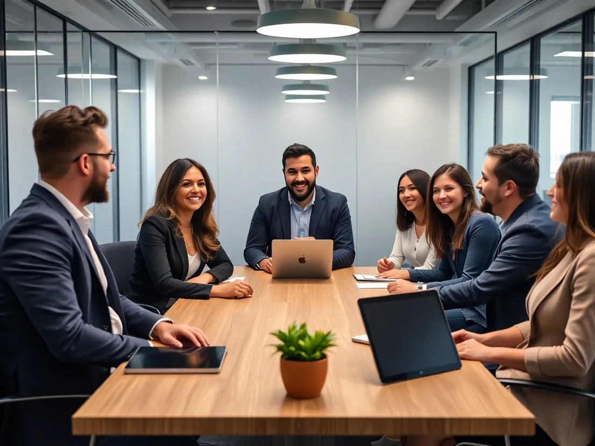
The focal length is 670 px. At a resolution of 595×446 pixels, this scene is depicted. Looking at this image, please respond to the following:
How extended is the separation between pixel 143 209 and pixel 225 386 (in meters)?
5.55

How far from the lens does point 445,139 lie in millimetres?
6969

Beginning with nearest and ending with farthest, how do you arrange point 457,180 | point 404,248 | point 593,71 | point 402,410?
point 402,410
point 457,180
point 404,248
point 593,71

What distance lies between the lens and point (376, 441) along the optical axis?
3.38 meters

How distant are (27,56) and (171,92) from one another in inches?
63.4

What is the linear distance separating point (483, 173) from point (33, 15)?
4.45 m

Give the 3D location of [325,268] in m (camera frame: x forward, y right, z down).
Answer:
(3.76, 0.16, 0.25)

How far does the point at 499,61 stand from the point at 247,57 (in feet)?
10.1

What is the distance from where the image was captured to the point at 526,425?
1574 millimetres

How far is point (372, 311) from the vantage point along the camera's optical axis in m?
1.89

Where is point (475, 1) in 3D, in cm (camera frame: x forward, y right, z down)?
(881, 233, -291)

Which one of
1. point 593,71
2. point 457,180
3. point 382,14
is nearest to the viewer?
point 457,180

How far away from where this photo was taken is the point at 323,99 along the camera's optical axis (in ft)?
22.7

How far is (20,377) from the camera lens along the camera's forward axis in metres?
2.05

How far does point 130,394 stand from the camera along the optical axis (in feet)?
5.73

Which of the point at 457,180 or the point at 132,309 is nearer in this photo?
the point at 132,309

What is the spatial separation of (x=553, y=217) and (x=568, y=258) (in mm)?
149

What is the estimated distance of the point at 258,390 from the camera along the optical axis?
1796mm

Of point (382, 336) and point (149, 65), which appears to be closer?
point (382, 336)

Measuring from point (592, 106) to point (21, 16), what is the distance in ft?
16.4

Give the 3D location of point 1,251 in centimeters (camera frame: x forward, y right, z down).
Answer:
(196, -86, 8)

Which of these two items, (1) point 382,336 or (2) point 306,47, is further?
(2) point 306,47

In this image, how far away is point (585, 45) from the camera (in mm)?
6182
